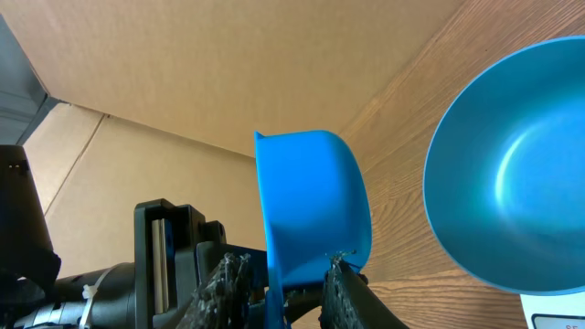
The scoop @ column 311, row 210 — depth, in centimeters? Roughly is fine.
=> ~12 centimeters
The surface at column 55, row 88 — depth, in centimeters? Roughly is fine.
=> ~72 centimeters
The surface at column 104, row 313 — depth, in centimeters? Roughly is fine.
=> ~12 centimeters
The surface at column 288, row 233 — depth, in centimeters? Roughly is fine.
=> ~12 centimeters
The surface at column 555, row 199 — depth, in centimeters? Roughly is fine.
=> ~23 centimeters
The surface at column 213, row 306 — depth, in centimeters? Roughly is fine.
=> ~6 centimeters
